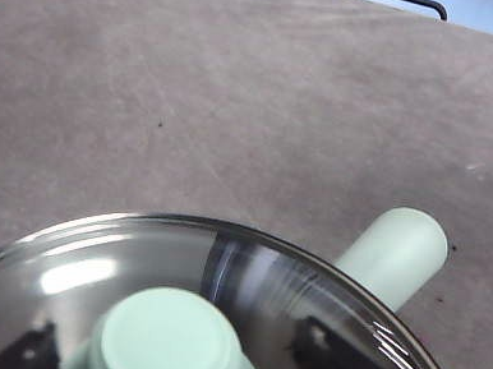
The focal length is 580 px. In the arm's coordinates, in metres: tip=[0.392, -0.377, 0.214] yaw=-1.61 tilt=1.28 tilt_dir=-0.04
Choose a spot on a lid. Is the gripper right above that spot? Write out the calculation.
Lid: at (64, 273)
Where the gripper would land: (182, 337)
Error right in the image ≈ -0.038 m
Error up in the image ≈ 0.054 m
Image right, in the arm's axes = (cos(yaw), sin(yaw)) = (cos(-1.61), sin(-1.61)) = (-0.039, -0.999)
Image up, in the arm's axes = (-sin(yaw), cos(yaw)) = (0.999, -0.039)
Move = error right * image right + error up * image up = -0.038 * (-0.039, -0.999) + 0.054 * (0.999, -0.039) = (0.055, 0.036) m
Target = tip + move = (0.392, -0.377) + (0.055, 0.036) = (0.447, -0.341) m
Distance to move = sqrt(0.055^2 + 0.036^2) = 0.066 m
Lined up (within 0.02 m)? 0.066 >= 0.02, so no
